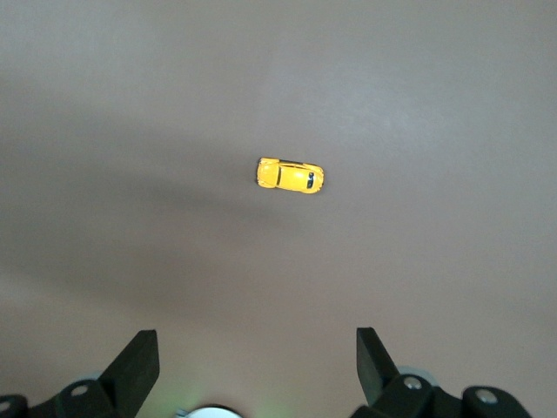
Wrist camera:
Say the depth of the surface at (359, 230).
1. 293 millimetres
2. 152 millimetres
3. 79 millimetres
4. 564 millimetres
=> 4
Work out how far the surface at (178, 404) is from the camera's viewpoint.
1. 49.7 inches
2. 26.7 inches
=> 2
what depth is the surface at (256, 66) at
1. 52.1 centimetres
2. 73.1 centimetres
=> 1
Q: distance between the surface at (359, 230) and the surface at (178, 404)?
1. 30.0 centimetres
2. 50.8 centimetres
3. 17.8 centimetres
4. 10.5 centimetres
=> 2
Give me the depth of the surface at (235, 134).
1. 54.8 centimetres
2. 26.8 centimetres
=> 1
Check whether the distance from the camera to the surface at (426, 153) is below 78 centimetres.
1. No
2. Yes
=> 2
